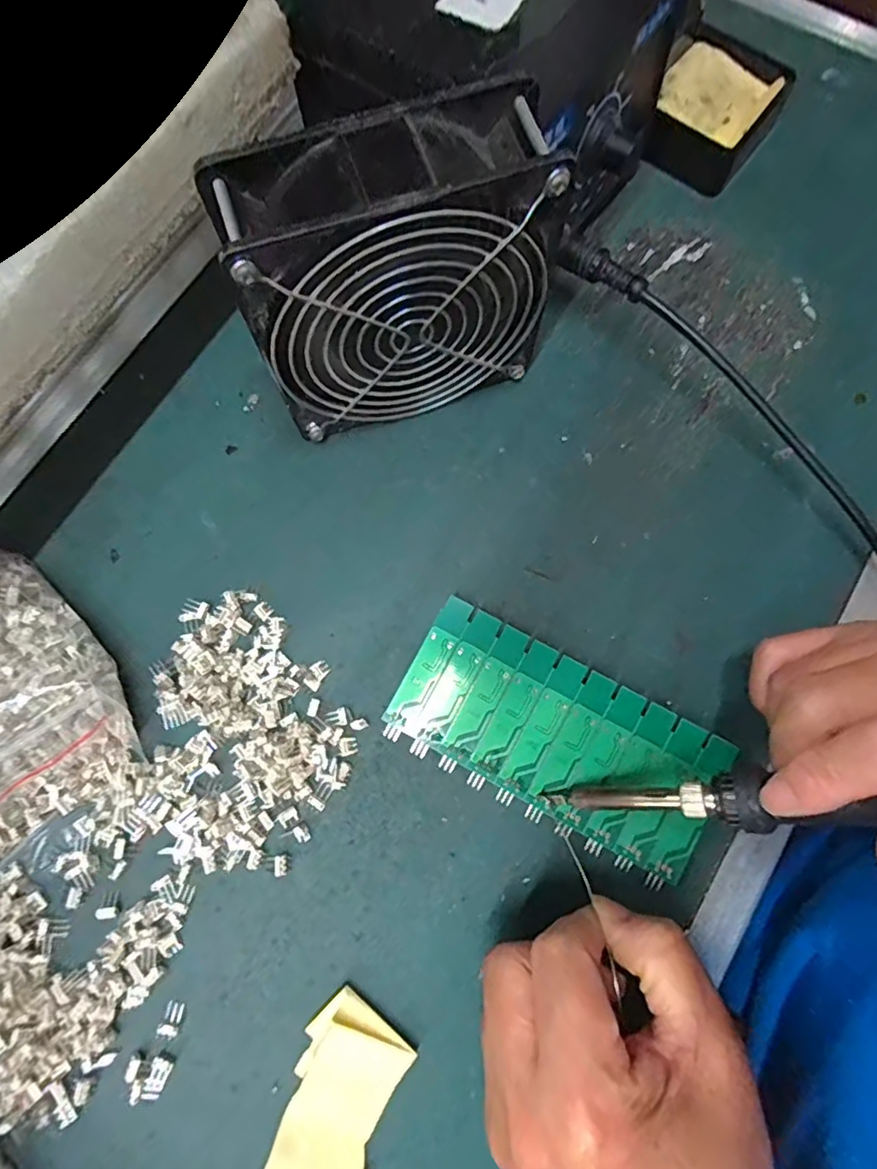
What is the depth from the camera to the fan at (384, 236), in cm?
23.8
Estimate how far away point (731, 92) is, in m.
0.306
